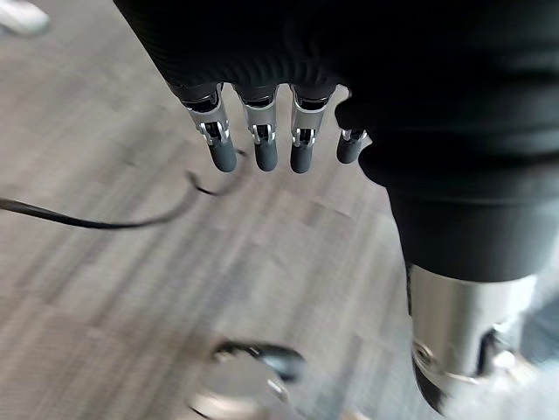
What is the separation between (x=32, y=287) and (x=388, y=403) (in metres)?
0.771

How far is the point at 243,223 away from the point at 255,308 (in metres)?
0.201

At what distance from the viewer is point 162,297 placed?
1.871 ft

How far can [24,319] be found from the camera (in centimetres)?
53.1

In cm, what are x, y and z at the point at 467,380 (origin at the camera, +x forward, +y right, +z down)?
(12.6, 8.6, 7.7)

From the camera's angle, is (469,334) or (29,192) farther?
(29,192)

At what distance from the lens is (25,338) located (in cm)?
52.0

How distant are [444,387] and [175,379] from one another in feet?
1.720

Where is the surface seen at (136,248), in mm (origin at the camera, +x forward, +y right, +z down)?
(602, -341, 69)

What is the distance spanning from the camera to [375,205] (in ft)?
2.323

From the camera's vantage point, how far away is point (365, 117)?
7.4cm

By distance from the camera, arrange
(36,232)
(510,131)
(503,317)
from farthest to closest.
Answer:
1. (36,232)
2. (503,317)
3. (510,131)

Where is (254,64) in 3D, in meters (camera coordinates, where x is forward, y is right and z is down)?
(0.074, -0.009, -0.043)

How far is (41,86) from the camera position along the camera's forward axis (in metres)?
0.761

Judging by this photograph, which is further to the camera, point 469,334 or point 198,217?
point 198,217

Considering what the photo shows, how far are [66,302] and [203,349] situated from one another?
0.302 metres

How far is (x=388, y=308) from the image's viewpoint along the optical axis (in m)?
0.602

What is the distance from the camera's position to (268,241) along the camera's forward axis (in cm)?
63.9

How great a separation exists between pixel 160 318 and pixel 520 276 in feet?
1.984

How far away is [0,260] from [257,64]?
80.1cm

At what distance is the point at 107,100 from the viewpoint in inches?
29.47

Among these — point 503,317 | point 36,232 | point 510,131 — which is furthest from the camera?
point 36,232

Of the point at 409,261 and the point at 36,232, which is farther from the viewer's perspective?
the point at 36,232
